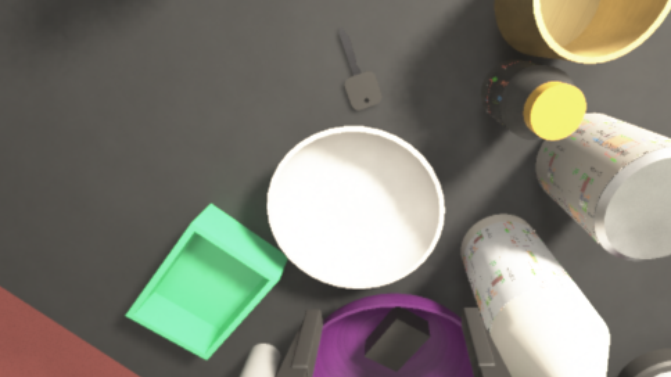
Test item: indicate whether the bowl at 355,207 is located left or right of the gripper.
left

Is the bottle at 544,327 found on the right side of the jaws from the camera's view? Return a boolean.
True

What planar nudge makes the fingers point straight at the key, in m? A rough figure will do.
left by 0.02 / up by 0.05

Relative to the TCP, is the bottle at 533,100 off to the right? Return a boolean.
True

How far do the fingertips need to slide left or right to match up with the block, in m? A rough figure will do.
right by 0.01

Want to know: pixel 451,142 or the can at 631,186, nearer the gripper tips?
can at 631,186

